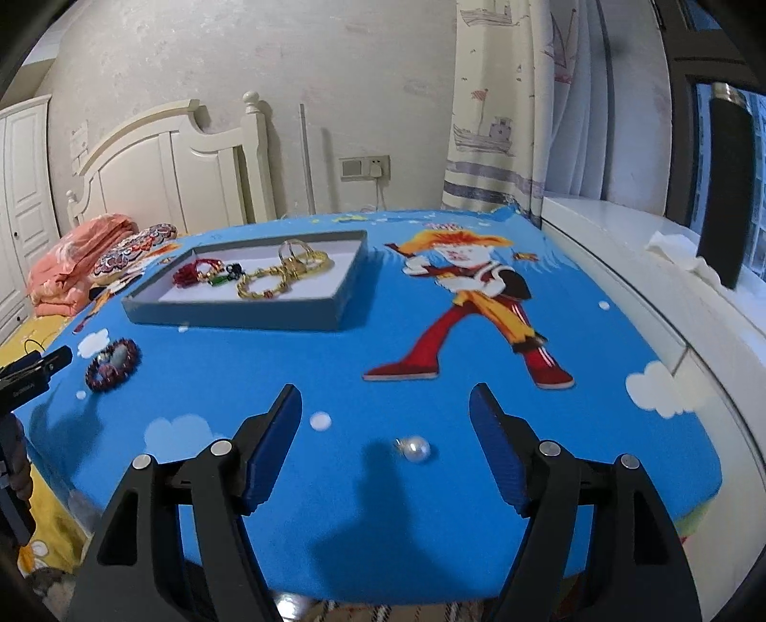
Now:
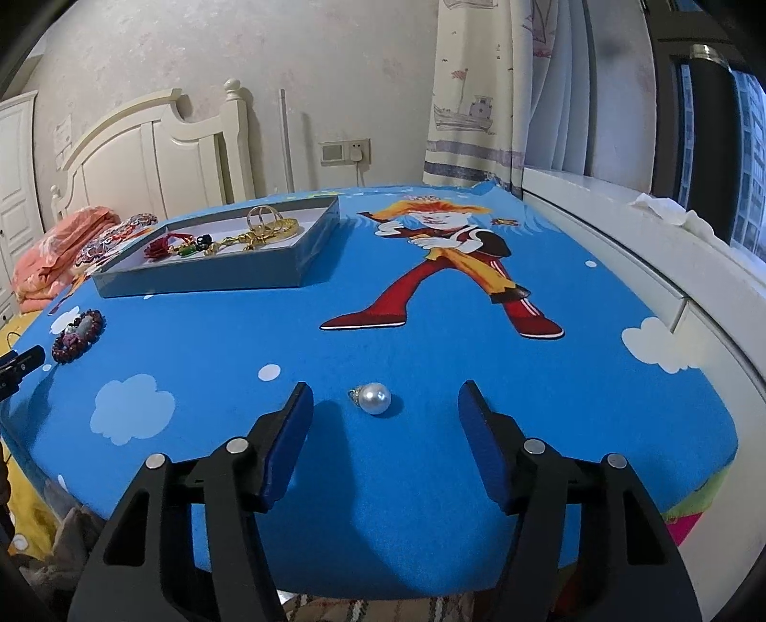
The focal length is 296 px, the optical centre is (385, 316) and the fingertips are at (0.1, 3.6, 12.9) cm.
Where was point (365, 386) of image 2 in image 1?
[408, 438]
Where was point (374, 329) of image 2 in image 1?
[411, 381]
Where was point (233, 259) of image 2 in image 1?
[272, 303]
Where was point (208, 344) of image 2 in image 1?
[254, 388]
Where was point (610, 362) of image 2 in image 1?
[613, 409]
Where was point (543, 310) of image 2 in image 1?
[557, 359]
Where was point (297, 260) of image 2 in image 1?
[336, 307]
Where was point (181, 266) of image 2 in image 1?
[218, 305]
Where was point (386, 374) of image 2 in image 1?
[424, 426]
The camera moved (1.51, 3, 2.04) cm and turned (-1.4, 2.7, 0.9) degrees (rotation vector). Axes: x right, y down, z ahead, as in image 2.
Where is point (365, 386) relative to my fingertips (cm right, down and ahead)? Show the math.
In image 1: (408, 438)
Lens distortion: too large to triangulate
Depth: about 12.3 cm
Right of the camera = (x - centre x) * depth / focal length = (365 - 385) * 12.3 / 296 = -0.8 cm
Down from the camera = (y - centre y) * depth / focal length = (386 - 316) * 12.3 / 296 = 2.9 cm
From the fingertips = (right, down, depth) - fingertips = (-0.8, 2.9, 12.3) - (0.1, 3.6, 12.9) = (-0.9, -0.7, -0.6) cm
Between the fingers? yes
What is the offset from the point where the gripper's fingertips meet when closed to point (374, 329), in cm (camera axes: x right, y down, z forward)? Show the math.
In image 1: (411, 381)
Lens distortion: small
Without the rotation = (411, 381) rotated by (1.4, -2.7, -0.9) degrees = (398, 373)
Disparity in y = 373 - 329 = 44 px
Pixels from centre = 373 - 316 = 57 px
Depth = (focal length * move down - pixels from centre * move ahead) / disparity = (296 * 3 - 57 * 2.04) / 44 = (888 - 116.28) / 44 = 771.72 / 44 = 17.5 cm
Right of the camera = (x - centre x) * depth / focal length = (374 - 385) * 17.5 / 296 = -0.7 cm
Down from the camera = (y - centre y) * depth / focal length = (329 - 316) * 17.5 / 296 = 0.8 cm
From the fingertips = (right, down, depth) - fingertips = (-0.7, 0.8, 17.5) - (0.1, 3.6, 12.9) = (-0.8, -2.8, 4.6) cm
Between the fingers? no
